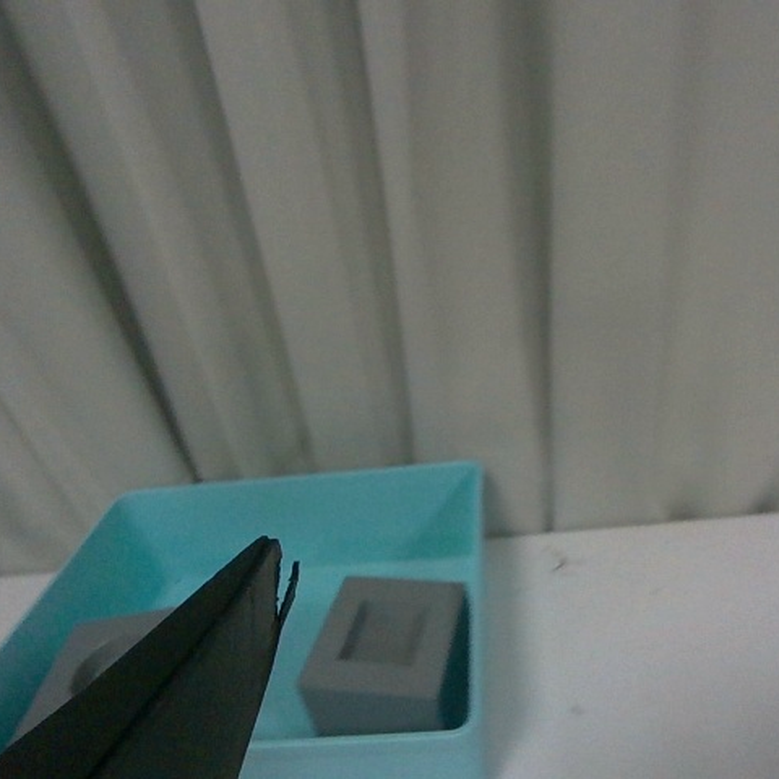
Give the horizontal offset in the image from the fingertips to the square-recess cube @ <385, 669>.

Maybe 5.6 cm to the left.

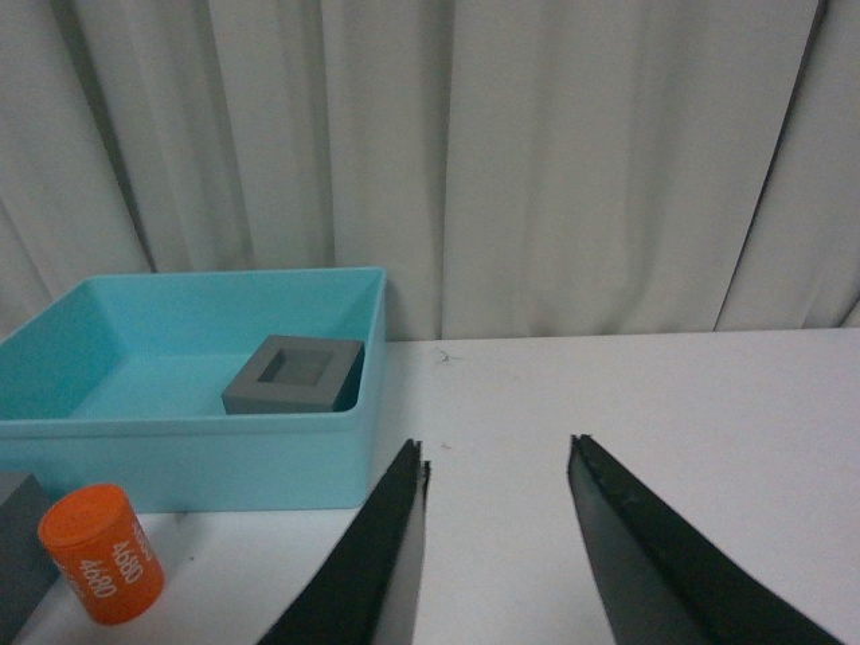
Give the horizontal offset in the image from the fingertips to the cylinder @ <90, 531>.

Maybe 20.6 cm to the left.

